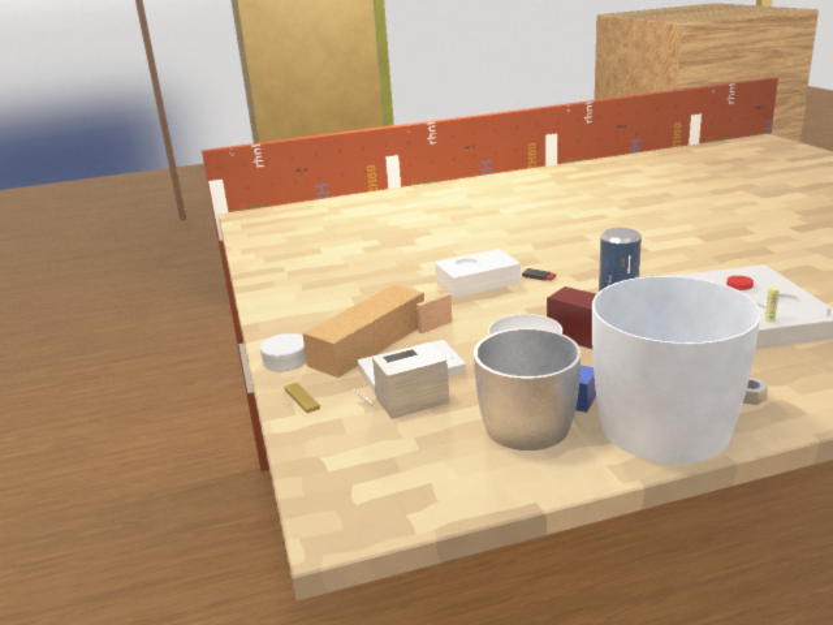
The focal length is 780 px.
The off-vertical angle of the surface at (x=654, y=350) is 1 degree.
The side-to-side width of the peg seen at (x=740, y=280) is 36 millimeters.
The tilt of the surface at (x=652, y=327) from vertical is 4 degrees.
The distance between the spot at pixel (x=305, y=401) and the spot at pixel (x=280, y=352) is 107 millimeters.
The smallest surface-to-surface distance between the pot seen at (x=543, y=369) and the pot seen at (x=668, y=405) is 13 millimeters.
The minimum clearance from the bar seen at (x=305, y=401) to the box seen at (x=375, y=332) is 42 millimeters.
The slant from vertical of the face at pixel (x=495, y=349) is 1 degree.
